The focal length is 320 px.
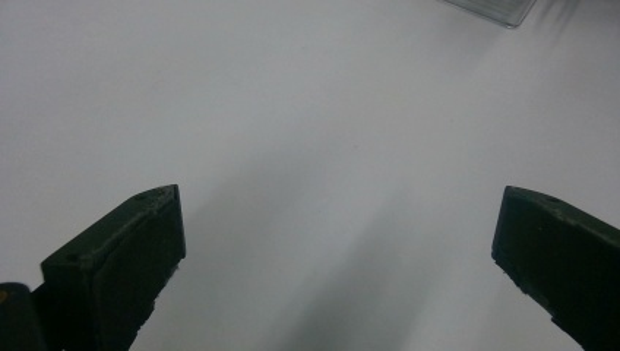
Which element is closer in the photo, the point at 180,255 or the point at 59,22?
the point at 180,255

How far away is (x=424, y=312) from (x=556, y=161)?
0.143 metres

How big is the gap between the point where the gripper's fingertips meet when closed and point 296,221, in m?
0.071

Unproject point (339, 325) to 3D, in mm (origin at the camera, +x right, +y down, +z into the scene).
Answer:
(14, 72, 153)

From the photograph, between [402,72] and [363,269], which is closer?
[363,269]

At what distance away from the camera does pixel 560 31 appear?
28.8cm

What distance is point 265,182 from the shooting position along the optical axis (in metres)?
0.193

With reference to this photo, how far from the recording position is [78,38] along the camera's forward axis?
0.254 meters

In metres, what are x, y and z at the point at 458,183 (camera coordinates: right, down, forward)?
(0.093, 0.005, 0.198)

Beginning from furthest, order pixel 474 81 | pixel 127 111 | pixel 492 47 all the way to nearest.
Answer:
pixel 492 47, pixel 474 81, pixel 127 111

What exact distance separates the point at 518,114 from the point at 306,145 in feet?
0.523

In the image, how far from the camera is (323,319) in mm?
154

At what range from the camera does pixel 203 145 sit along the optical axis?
205 millimetres

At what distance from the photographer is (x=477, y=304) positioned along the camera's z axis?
0.527 ft

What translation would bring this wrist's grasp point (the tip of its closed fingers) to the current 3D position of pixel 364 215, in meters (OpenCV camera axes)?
(0.022, 0.016, 0.071)

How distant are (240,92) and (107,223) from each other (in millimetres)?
178

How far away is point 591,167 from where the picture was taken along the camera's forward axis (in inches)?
8.23

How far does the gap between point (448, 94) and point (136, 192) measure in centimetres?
22.5

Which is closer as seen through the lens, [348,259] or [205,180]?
[348,259]

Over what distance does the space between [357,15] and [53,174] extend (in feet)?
0.866

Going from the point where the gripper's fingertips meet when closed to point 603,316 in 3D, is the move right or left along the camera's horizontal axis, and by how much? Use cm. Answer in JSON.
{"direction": "right", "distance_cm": 5.0}

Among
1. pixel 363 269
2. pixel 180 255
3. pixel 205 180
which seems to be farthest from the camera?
pixel 205 180

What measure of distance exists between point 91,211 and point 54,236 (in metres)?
0.021

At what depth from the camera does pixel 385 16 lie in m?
0.288

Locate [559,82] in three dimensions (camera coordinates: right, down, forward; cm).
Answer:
(19.9, -7.5, 25.2)

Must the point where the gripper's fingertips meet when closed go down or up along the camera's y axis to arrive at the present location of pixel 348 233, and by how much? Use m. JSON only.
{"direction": "down", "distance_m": 0.025}

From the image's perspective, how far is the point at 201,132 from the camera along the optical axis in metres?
0.210
